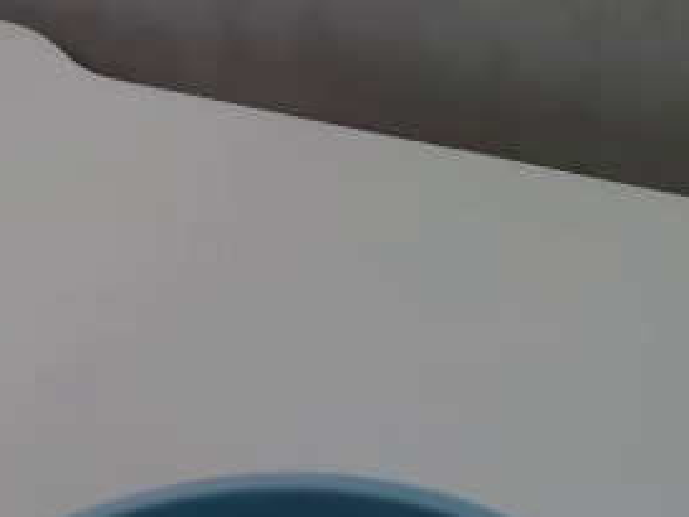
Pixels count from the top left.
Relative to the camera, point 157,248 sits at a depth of 51 cm.
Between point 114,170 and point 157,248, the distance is 5 cm.
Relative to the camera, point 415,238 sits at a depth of 51 cm.
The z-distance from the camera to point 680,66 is 53 cm.
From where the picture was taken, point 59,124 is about 57 cm away.
